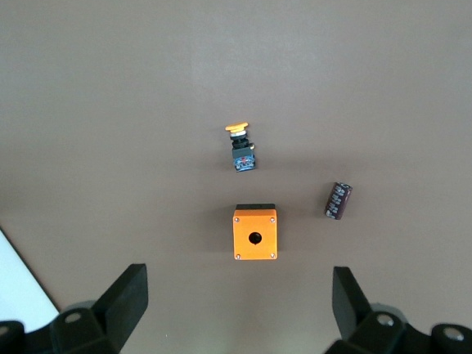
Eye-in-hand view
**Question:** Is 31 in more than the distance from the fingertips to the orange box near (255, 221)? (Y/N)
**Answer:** Y

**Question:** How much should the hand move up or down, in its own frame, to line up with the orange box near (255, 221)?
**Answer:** down 3.3 in

